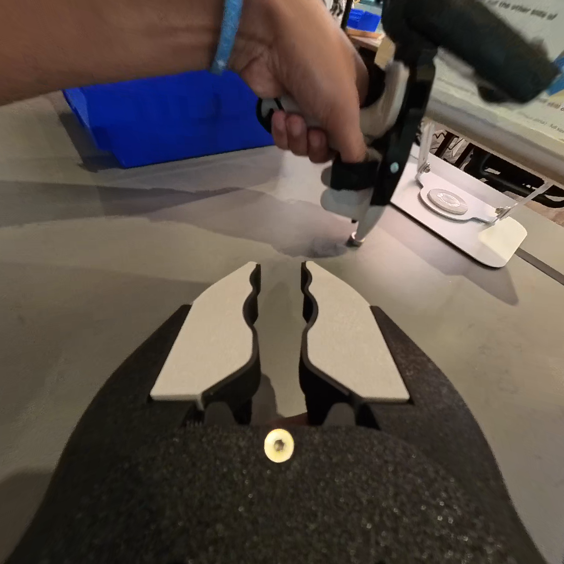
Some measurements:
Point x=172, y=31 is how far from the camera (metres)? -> The distance from the camera to point x=172, y=31 is 0.147 metres.
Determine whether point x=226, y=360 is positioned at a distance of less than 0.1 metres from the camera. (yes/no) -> yes
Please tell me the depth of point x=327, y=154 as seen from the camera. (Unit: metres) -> From where the picture was taken, point x=327, y=154 is about 0.215 metres away.
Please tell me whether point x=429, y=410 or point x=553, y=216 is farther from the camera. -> In this photo, of point x=429, y=410 and point x=553, y=216, the more distant one is point x=553, y=216.
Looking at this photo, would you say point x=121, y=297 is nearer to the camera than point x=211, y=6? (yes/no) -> no
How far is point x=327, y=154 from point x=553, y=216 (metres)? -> The vector from point x=327, y=154 to point x=553, y=216 has a length of 3.077 metres.
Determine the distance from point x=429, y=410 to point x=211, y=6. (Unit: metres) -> From point x=429, y=410 to point x=211, y=6 it is 0.227 metres.
